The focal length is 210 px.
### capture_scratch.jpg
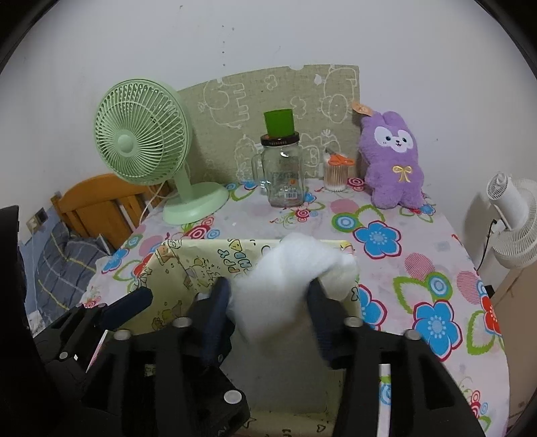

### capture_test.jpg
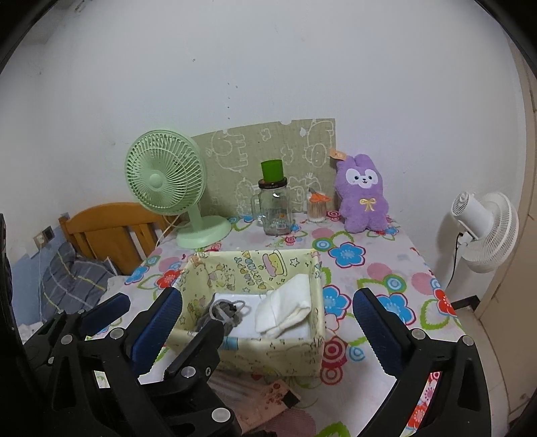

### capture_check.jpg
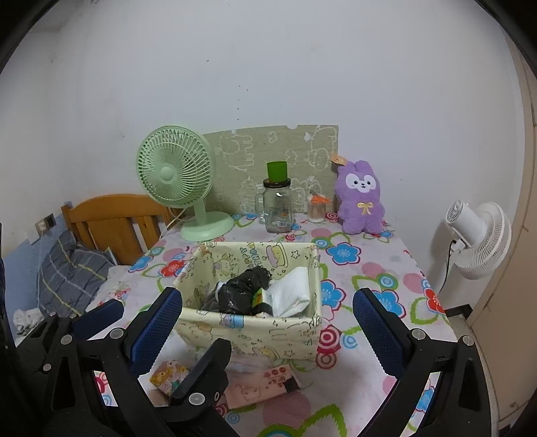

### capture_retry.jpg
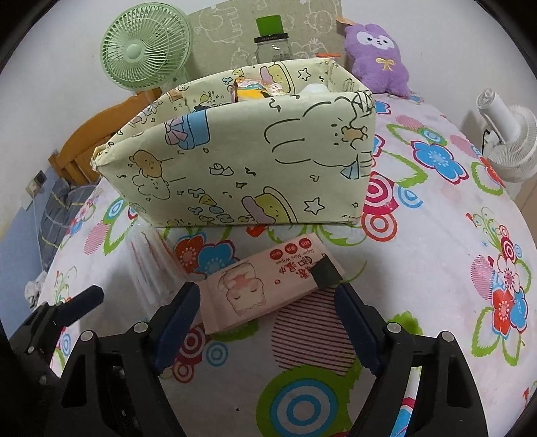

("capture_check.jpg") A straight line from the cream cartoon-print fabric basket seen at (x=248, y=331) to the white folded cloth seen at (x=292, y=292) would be 0.086 metres long.
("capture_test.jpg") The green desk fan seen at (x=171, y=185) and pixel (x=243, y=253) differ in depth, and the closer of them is pixel (x=243, y=253).
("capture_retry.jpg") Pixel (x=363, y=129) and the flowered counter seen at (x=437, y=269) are 0.109 metres apart.
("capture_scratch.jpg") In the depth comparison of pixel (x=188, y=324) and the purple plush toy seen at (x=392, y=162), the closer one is pixel (x=188, y=324).
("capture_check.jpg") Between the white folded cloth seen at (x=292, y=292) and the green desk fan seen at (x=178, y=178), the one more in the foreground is the white folded cloth.
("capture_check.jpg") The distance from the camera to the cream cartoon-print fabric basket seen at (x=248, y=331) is 0.211 metres.
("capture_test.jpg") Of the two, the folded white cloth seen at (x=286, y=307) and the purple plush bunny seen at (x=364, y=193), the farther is the purple plush bunny.
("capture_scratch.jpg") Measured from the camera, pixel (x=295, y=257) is 0.129 metres away.
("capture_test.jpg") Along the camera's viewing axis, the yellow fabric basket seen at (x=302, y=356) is 0.178 metres out.
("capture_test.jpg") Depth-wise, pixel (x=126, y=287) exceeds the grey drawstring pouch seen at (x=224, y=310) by 0.129 metres.
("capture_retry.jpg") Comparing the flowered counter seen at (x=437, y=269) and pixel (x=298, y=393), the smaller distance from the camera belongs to pixel (x=298, y=393).
